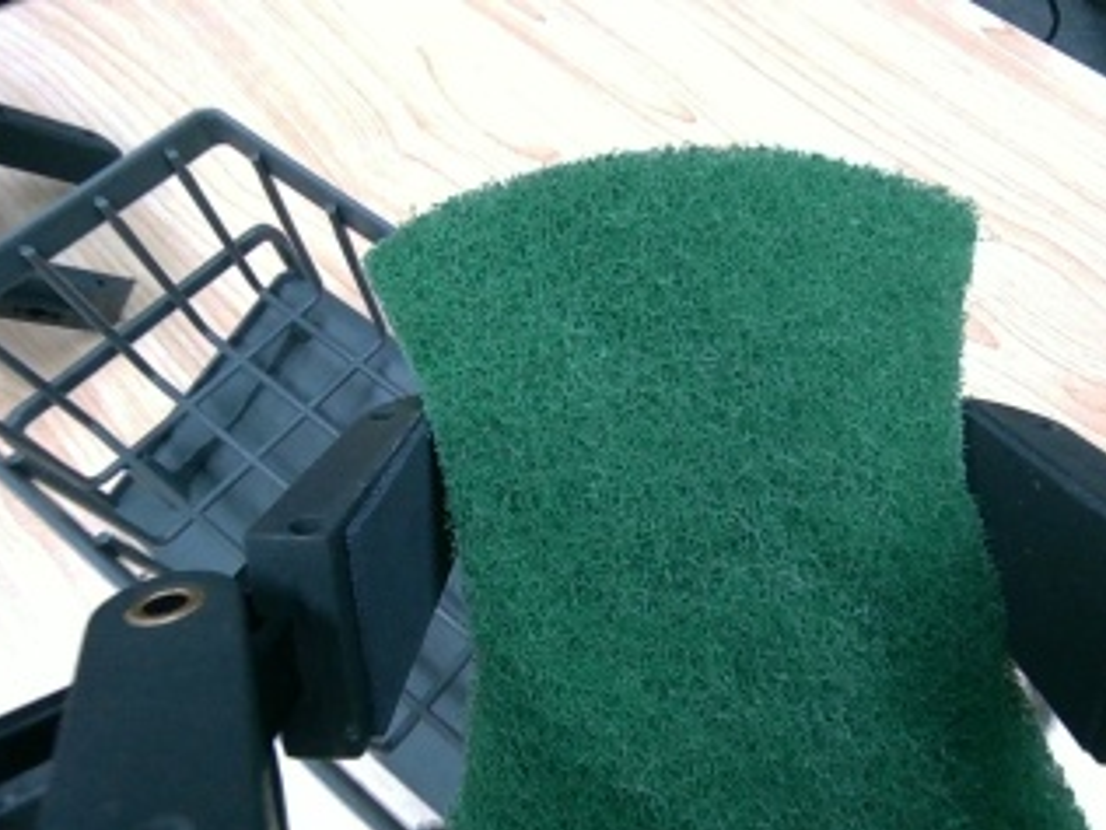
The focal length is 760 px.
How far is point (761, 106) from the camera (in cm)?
34.7
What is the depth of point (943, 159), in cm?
33.7
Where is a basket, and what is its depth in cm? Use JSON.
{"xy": [211, 429], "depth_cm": 20.7}
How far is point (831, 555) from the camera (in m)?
0.07
